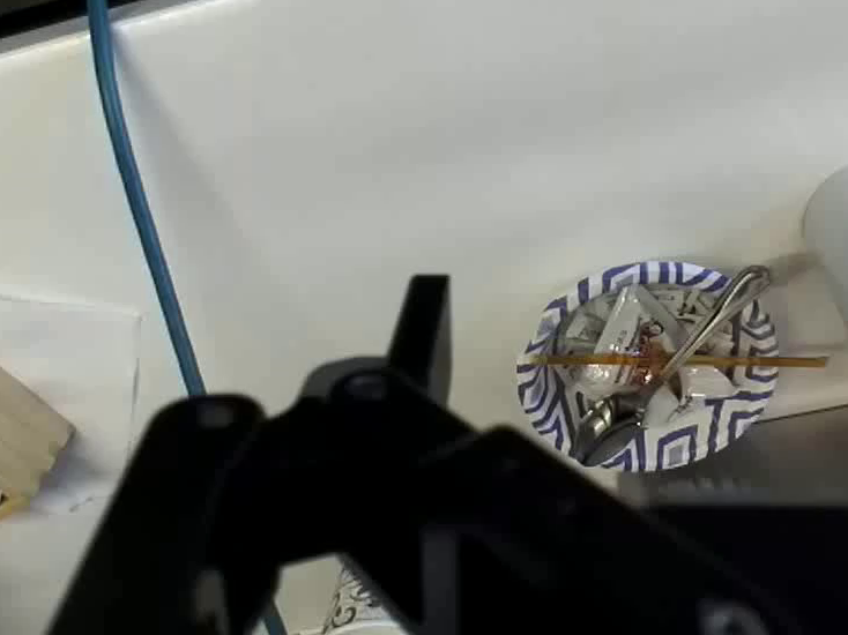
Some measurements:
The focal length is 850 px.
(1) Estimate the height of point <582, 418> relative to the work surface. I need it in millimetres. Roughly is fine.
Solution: approx. 32 mm
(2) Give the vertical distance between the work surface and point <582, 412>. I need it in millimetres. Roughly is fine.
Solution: approx. 29 mm
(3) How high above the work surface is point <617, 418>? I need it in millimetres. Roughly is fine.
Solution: approx. 39 mm
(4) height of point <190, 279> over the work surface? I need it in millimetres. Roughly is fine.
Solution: approx. 0 mm
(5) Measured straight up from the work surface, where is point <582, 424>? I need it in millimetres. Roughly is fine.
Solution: approx. 34 mm
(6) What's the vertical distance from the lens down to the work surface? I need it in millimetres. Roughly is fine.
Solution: approx. 407 mm
